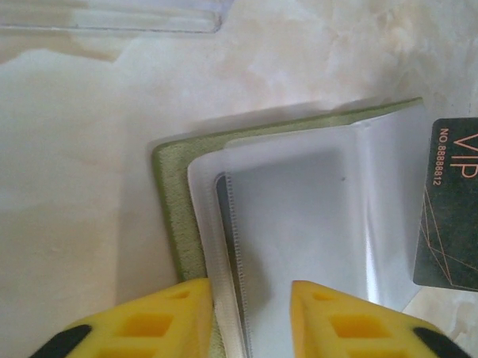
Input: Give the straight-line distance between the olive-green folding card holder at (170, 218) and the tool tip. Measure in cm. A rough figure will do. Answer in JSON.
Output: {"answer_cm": 3}
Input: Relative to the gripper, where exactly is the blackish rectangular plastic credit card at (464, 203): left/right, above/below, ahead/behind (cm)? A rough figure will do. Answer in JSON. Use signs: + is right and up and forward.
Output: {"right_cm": 9, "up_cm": 1, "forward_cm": 4}
